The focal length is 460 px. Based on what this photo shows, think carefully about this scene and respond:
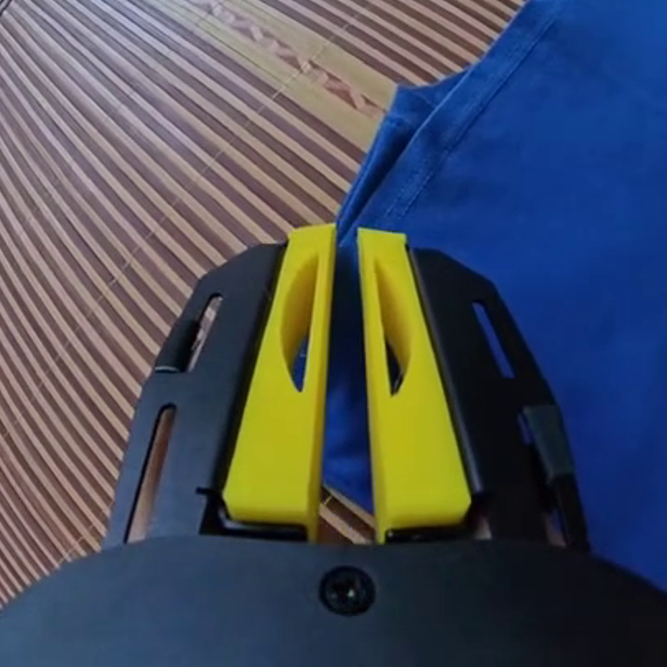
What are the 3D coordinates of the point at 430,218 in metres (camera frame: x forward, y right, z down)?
(0.250, 0.055, -0.064)

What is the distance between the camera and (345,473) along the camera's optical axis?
24.9 cm

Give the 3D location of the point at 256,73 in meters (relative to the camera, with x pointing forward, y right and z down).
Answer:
(0.284, -0.055, -0.178)

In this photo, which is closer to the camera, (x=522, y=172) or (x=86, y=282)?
(x=522, y=172)

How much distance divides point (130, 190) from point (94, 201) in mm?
32

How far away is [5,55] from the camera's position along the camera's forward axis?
0.333 m

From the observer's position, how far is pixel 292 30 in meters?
0.282

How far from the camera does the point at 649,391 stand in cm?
23.7

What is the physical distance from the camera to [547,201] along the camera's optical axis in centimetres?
24.5

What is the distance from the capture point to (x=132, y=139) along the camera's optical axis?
0.294m

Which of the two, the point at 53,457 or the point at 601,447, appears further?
the point at 53,457

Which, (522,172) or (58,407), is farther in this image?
(58,407)

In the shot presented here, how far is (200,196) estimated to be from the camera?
0.930 feet

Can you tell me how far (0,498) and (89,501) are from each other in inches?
3.62

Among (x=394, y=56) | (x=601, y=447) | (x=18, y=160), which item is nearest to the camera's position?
(x=601, y=447)

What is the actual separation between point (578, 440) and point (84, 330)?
315 millimetres

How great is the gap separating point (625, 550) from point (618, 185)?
0.712 feet

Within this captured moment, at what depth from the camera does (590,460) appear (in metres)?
0.235

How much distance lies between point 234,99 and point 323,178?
9.0 cm

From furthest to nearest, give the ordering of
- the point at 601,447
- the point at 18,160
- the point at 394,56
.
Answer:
the point at 18,160
the point at 394,56
the point at 601,447

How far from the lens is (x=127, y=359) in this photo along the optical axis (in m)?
0.286

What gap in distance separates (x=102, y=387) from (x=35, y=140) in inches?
8.38

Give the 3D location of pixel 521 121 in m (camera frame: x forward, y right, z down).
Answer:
(0.248, 0.116, -0.126)
